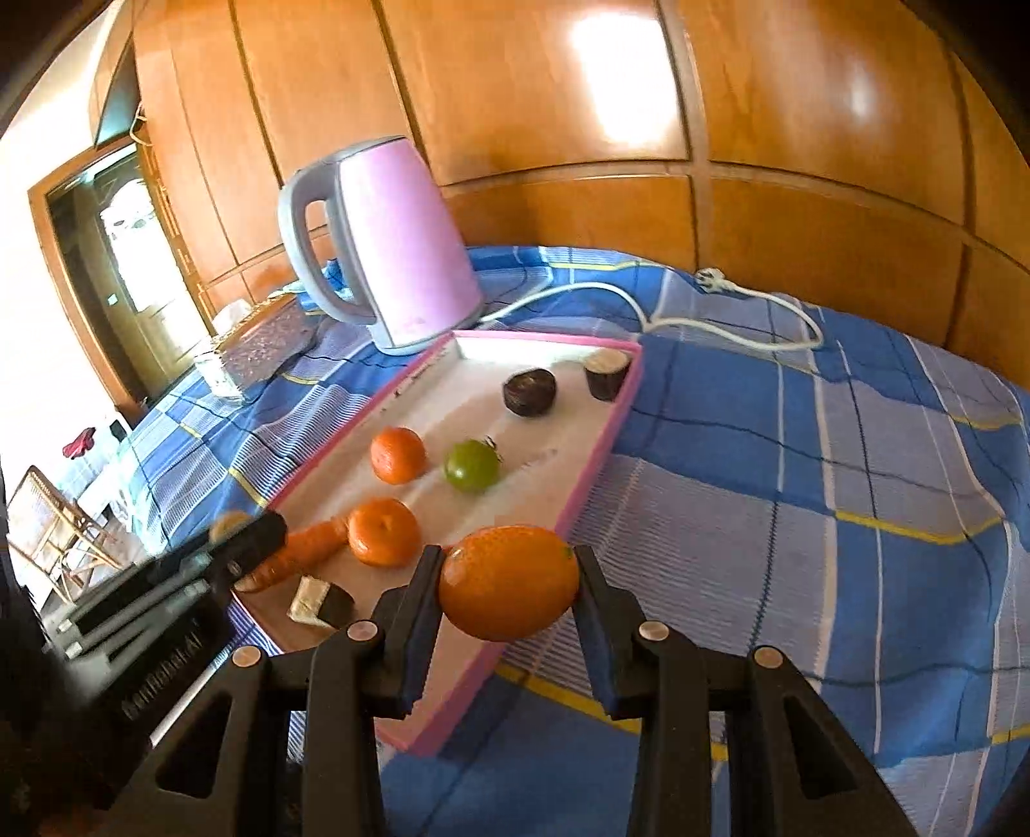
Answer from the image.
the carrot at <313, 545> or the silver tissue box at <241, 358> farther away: the silver tissue box
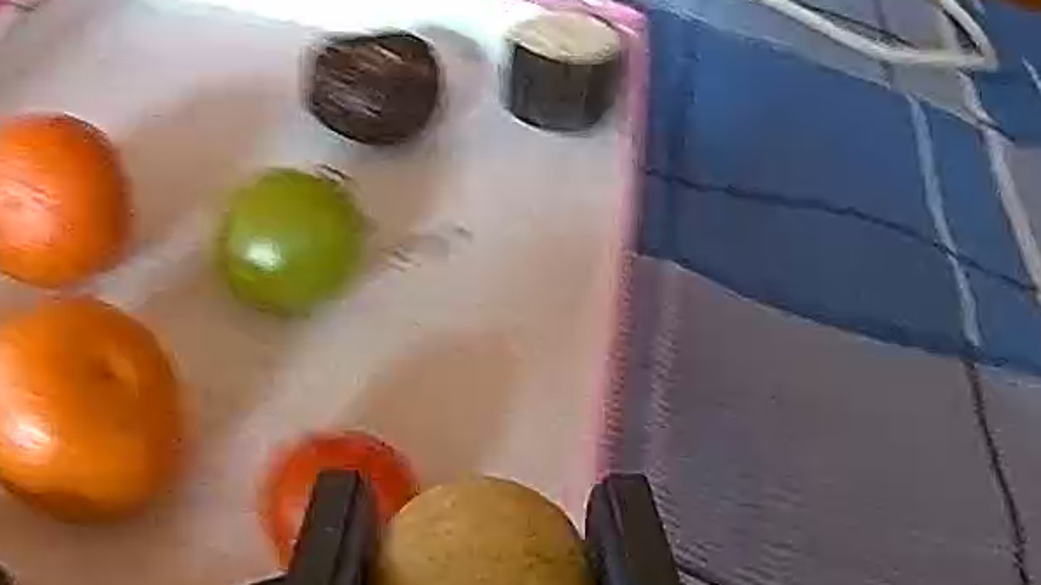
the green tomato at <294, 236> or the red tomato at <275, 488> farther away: the green tomato
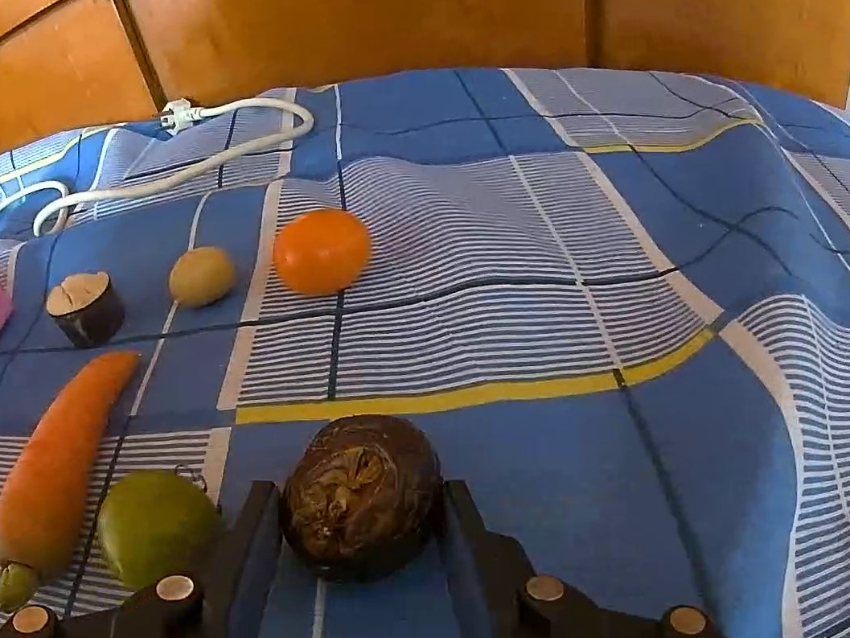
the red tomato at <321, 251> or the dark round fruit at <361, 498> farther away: the red tomato
